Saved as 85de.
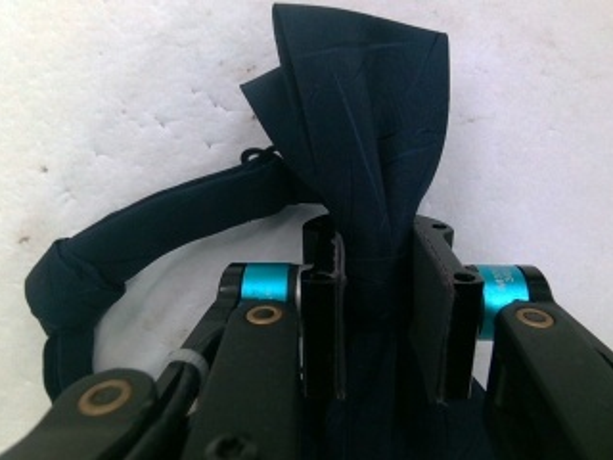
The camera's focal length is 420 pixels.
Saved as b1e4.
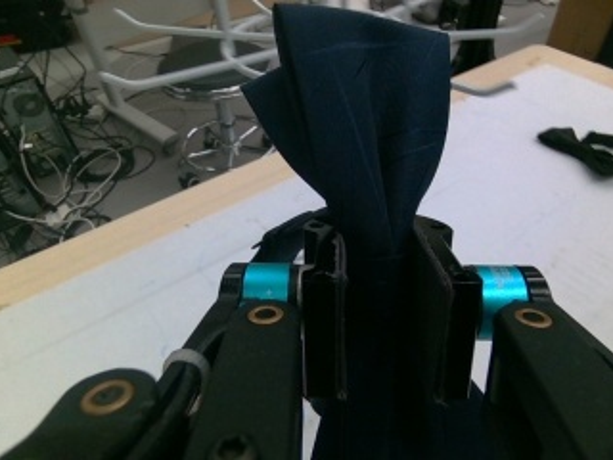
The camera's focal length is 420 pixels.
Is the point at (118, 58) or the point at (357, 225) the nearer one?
the point at (357, 225)
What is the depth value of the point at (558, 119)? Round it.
roughly 20 inches
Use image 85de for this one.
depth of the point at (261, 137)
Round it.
roughly 5 inches
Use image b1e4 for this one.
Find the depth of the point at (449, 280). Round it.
roughly 3 inches
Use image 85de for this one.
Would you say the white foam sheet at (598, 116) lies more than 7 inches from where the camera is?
no
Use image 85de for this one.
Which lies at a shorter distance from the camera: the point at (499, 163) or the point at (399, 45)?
the point at (399, 45)
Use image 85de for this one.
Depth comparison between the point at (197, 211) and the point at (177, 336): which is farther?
the point at (177, 336)
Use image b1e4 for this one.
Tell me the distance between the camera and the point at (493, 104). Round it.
roughly 21 inches
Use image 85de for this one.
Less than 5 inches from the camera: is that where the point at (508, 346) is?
yes
